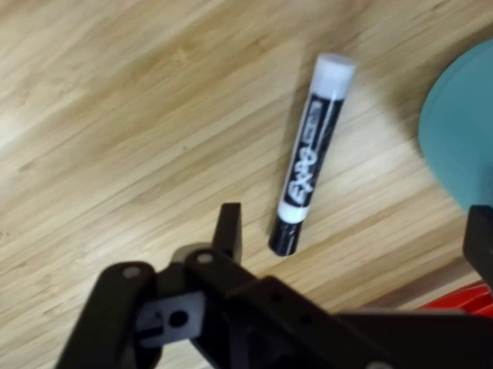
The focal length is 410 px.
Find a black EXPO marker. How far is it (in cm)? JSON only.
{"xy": [333, 67], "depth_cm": 19.3}
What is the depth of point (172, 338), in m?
0.11
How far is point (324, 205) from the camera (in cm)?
25.8
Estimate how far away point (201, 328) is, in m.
0.12
